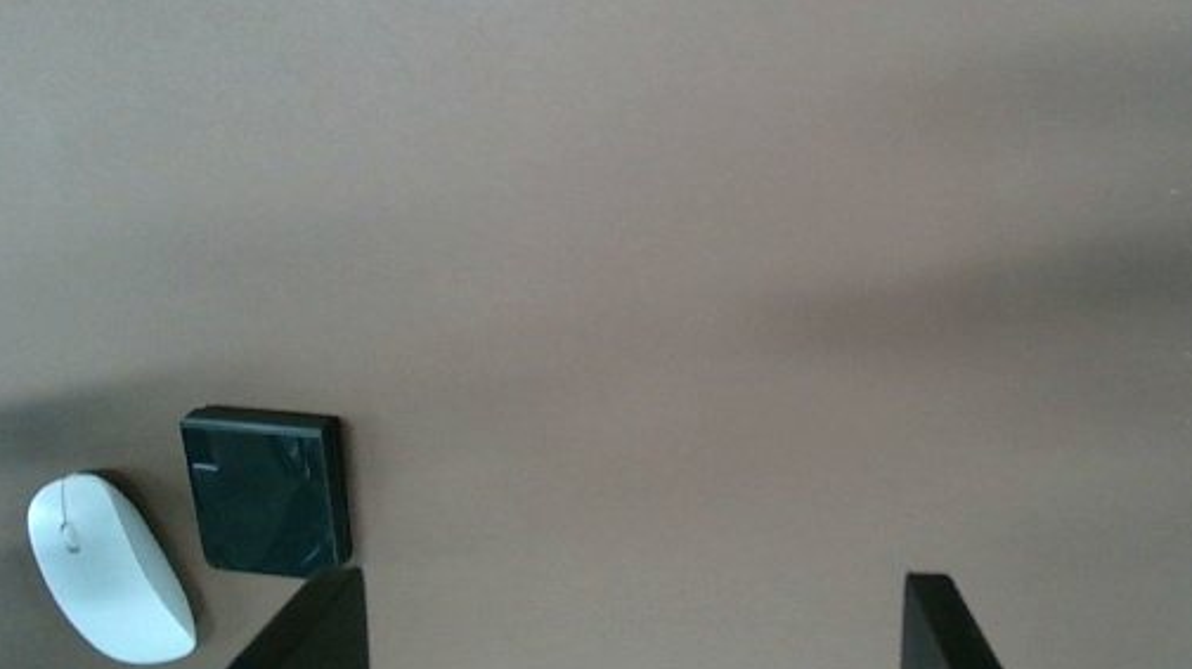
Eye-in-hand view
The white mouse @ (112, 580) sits 46.1 cm from the camera.
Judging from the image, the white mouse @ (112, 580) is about 11.1 cm long.
